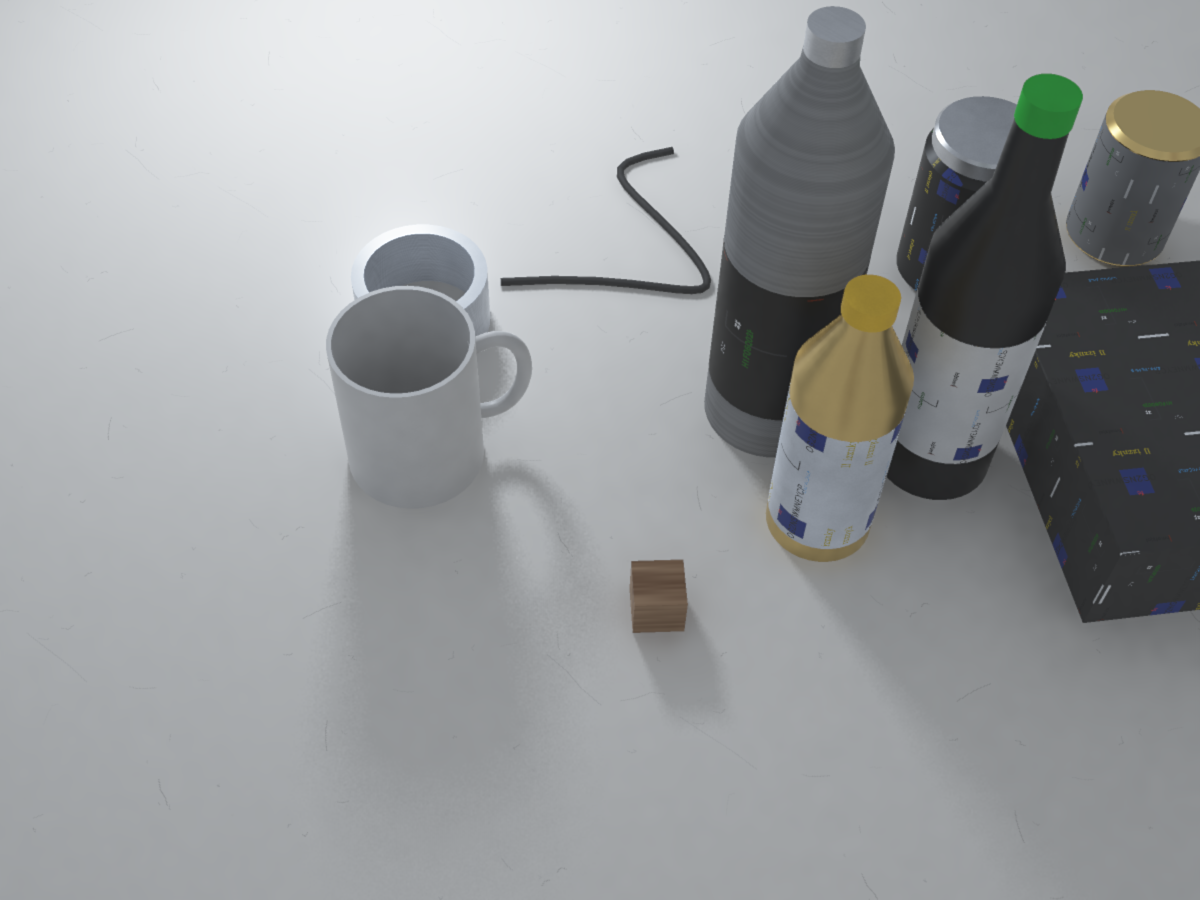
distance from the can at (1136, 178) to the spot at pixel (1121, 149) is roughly 0.024 meters
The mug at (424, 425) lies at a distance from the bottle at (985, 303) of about 0.331 meters.
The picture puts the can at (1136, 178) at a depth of 1.002 meters.
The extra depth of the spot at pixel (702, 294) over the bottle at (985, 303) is 0.253 meters.
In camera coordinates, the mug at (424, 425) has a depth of 0.861 meters.
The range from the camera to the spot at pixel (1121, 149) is 0.996 meters.
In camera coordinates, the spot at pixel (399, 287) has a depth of 0.889 meters.
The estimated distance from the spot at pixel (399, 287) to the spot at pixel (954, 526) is 0.384 meters.
